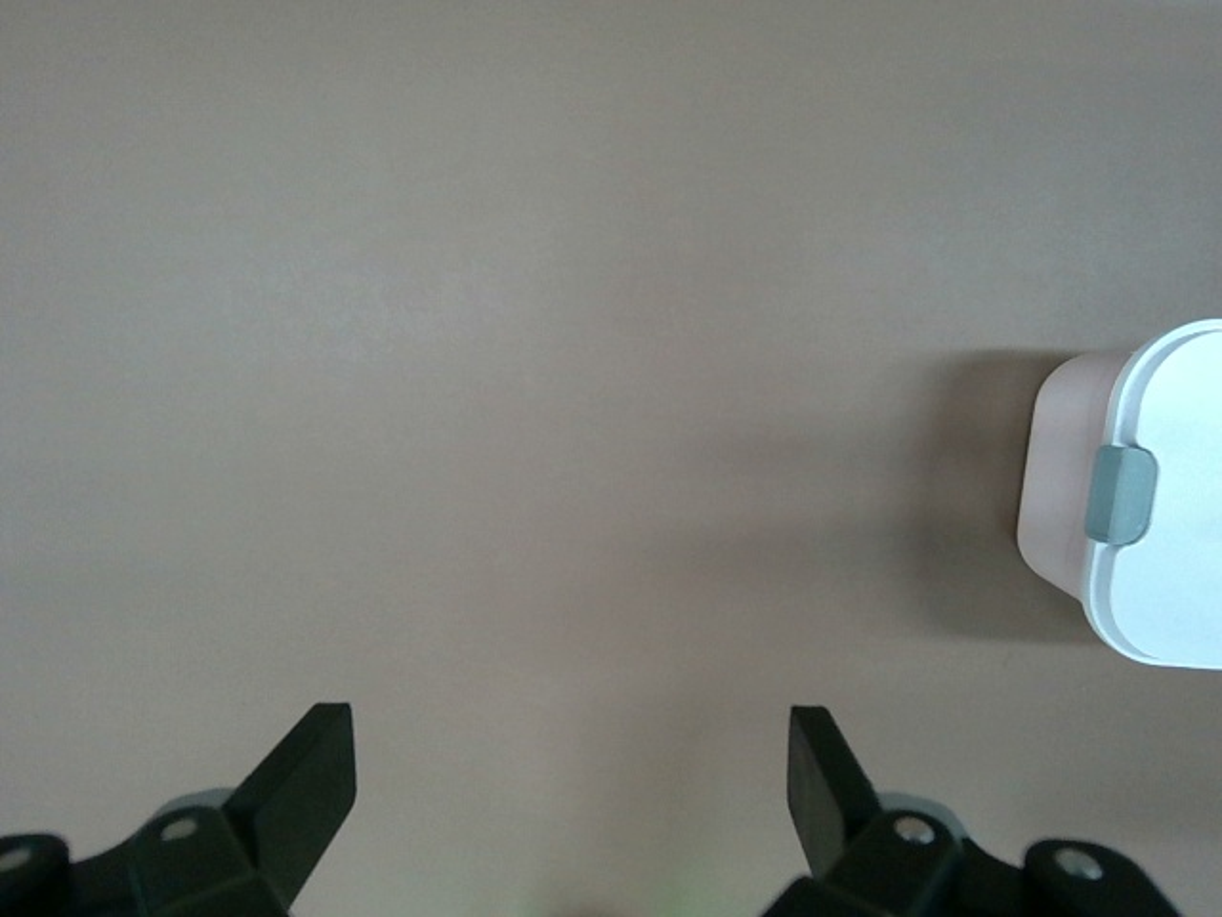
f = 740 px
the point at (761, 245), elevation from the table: 0 mm.
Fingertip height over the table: 470 mm.
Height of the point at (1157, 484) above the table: 154 mm.
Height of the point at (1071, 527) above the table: 102 mm.
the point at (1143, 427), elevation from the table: 154 mm.
